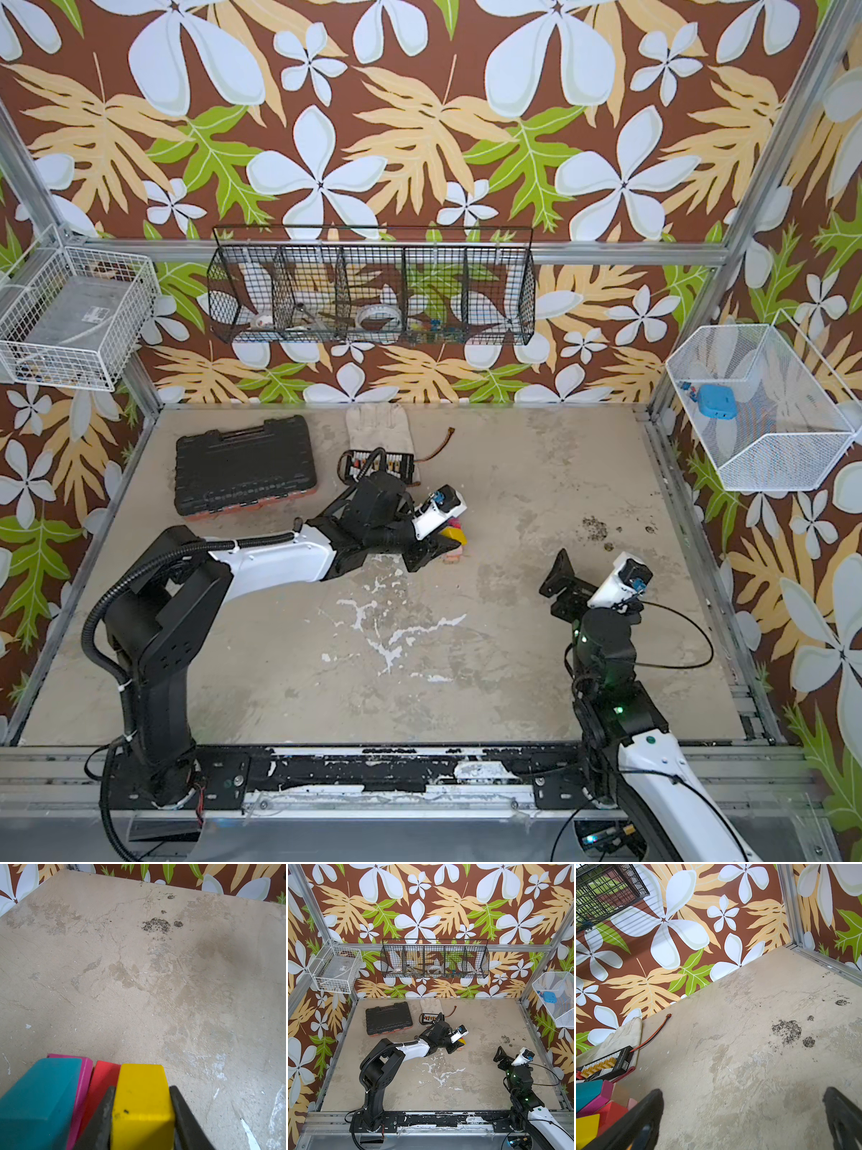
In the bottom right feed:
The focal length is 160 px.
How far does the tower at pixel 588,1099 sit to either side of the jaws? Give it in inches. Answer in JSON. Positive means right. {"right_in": -8.0}
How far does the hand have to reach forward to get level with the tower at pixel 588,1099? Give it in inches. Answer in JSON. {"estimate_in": 3.1}
